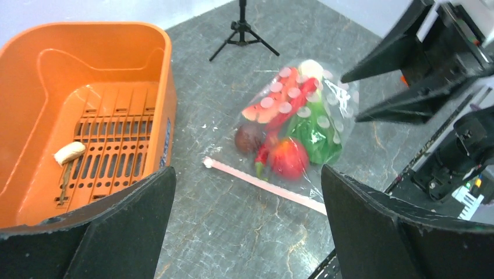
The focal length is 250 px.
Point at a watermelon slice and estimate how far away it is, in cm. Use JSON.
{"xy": [260, 113], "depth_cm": 48.8}
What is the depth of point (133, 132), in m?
0.51
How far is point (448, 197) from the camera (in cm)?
48.0
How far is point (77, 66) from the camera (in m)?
0.52
